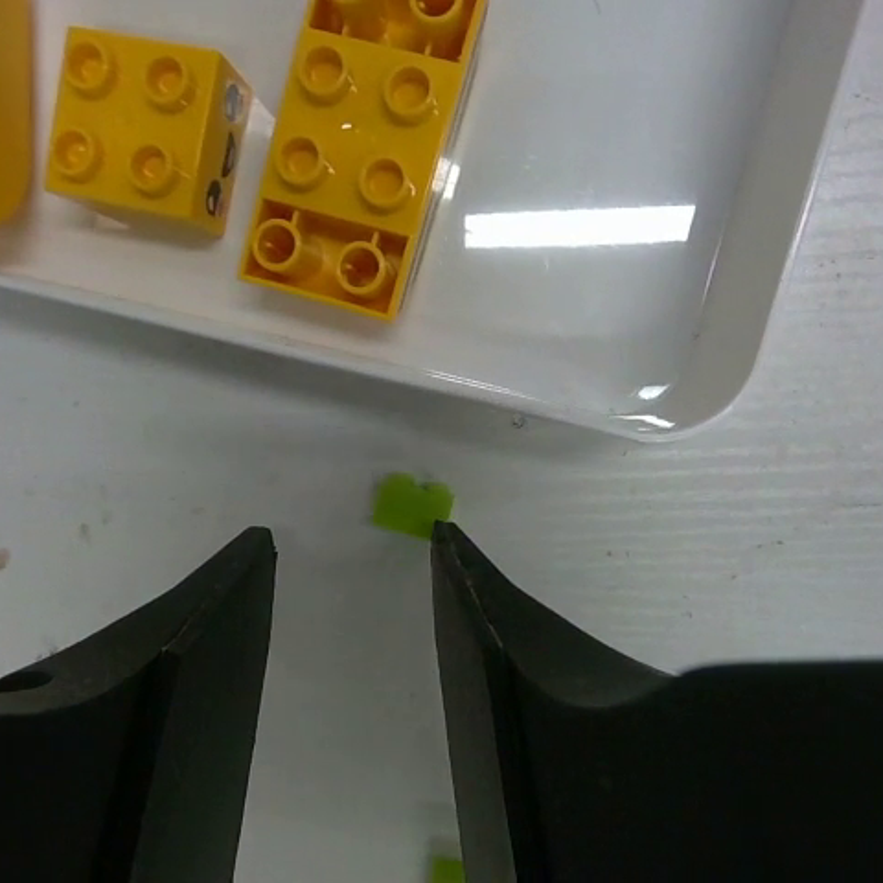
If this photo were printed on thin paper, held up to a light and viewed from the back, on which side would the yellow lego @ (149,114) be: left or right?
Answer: Right
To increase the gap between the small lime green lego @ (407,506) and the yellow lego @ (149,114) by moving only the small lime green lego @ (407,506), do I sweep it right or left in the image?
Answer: Right
